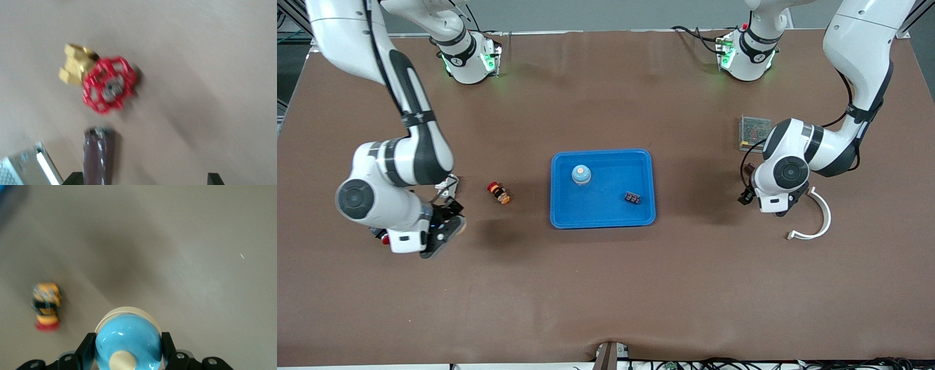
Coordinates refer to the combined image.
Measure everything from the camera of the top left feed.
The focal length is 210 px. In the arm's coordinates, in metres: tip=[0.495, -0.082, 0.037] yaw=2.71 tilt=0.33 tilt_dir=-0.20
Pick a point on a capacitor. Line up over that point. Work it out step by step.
Capacitor: pixel (98, 159)
Going straight down, the gripper lands at: (162, 161)
Offset right in the image ≈ -0.058 m
Offset up in the image ≈ 0.004 m
Image right, in the arm's axes = (cos(yaw), sin(yaw)) = (cos(2.71), sin(2.71)) = (-0.908, 0.418)
Image up, in the arm's axes = (-sin(yaw), cos(yaw)) = (-0.418, -0.908)
Move = offset right × image right + offset up × image up = -0.058 × (-0.908, 0.418) + 0.004 × (-0.418, -0.908) = (0.051, -0.028) m
Target = tip + move = (0.495, -0.082) + (0.051, -0.028) = (0.546, -0.110) m
Length of the move = √(0.051² + (-0.028)²) = 0.058 m
Lined up already (within 0.02 m)? 0.058 ≥ 0.02, so no
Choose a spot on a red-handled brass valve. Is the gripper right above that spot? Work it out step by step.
Red-handled brass valve: pixel (107, 83)
Going straight down, the gripper lands at: (162, 161)
Offset right in the image ≈ -0.032 m
Offset up in the image ≈ 0.078 m
Image right, in the arm's axes = (cos(yaw), sin(yaw)) = (cos(2.71), sin(2.71)) = (-0.908, 0.418)
Image up, in the arm's axes = (-sin(yaw), cos(yaw)) = (-0.418, -0.908)
Move = offset right × image right + offset up × image up = -0.032 × (-0.908, 0.418) + 0.078 × (-0.418, -0.908) = (-0.004, -0.084) m
Target = tip + move = (0.495, -0.082) + (-0.004, -0.084) = (0.491, -0.166) m
Length of the move = √((-0.004)² + (-0.084)²) = 0.084 m
Lined up (within 0.02 m)? 0.084 ≥ 0.02, so no
